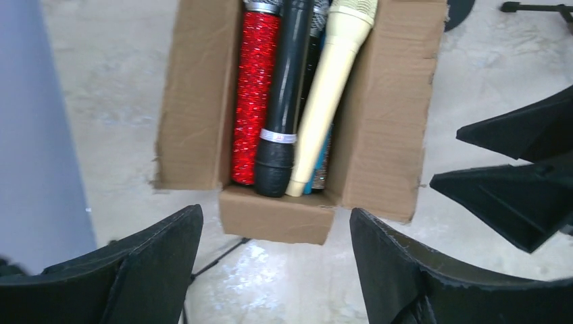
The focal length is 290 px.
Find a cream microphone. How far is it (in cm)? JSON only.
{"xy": [331, 94], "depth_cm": 30.9}
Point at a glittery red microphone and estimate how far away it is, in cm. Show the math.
Position in the image: (253, 94)
Edges: (236, 90), (268, 93)
Size in pixels = sqrt((268 - 236)**2 + (93 - 90)**2) = 32 px
True size ~ 3.6 cm
Depth = focal length * true size / size in pixels = 290 * 3.6 / 32 = 32.6 cm
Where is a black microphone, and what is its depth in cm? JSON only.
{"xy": [284, 88], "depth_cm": 28.7}
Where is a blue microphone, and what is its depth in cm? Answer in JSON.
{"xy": [309, 185], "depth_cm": 35.7}
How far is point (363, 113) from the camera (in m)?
0.29
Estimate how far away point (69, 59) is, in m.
0.42
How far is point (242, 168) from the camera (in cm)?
31.8
